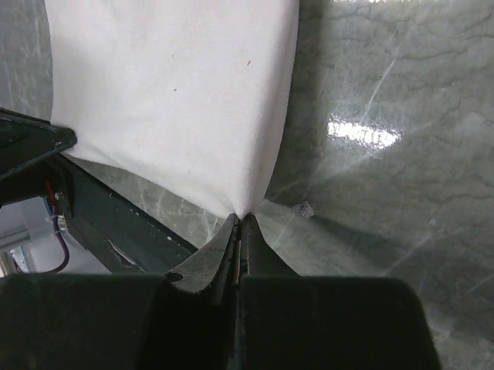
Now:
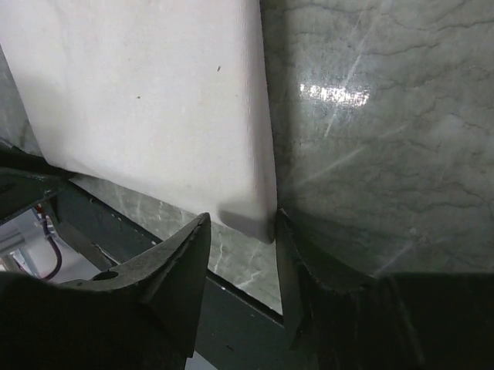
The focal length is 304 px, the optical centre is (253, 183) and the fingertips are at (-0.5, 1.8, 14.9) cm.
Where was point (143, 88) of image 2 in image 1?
[180, 81]
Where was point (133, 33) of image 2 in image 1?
[181, 33]
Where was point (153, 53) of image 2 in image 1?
[196, 51]
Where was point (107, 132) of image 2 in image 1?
[134, 119]
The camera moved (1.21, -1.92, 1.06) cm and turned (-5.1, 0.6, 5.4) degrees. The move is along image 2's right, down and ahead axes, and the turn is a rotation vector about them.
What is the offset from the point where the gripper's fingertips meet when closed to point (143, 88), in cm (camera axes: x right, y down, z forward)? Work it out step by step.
Same point in image 1: (180, 81)
Lens distortion: small
Corrected for the turn = (180, 81) rotated by (5.1, -0.6, -5.4) degrees = (163, 57)
Shift in y = 57 - 88 = -31 px
Pixels from centre = 57 - 183 = -126 px
Depth = (focal length · move down - pixels from centre · move ahead) / shift = (304 · (-1.92) - (-126) · 1.06) / (-31) = (-583.68 - (-133.56)) / (-31) = -450.12 / (-31) = 14.5 cm
Right of the camera = (x - centre x) · depth / focal length = (143 - 253) · 14.5 / 304 = -5.2 cm
Down from the camera = (y - centre y) · depth / focal length = (88 - 183) · 14.5 / 304 = -4.5 cm
Offset = (right, down, depth) - fingertips = (-5.2, -4.5, 14.5) - (-0.5, 1.8, 14.9) = (-4.7, -6.3, -0.4) cm
Between the fingers? no
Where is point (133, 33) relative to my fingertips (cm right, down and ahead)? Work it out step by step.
Same point in image 1: (181, 33)
Lens distortion: small
Corrected for the turn = (181, 33) rotated by (5.1, -0.6, -5.4) degrees = (158, 5)
Shift in y = 5 - 33 = -28 px
Pixels from centre = 5 - 183 = -178 px
Depth = (focal length · move down - pixels from centre · move ahead) / shift = (304 · (-1.92) - (-178) · 1.06) / (-28) = (-583.68 - (-188.68)) / (-28) = -395 / (-28) = 14.1 cm
Right of the camera = (x - centre x) · depth / focal length = (133 - 253) · 14.1 / 304 = -5.6 cm
Down from the camera = (y - centre y) · depth / focal length = (33 - 183) · 14.1 / 304 = -7.0 cm
Offset = (right, down, depth) - fingertips = (-5.6, -7.0, 14.1) - (-0.5, 1.8, 14.9) = (-5.1, -8.8, -0.8) cm
Between the fingers? no
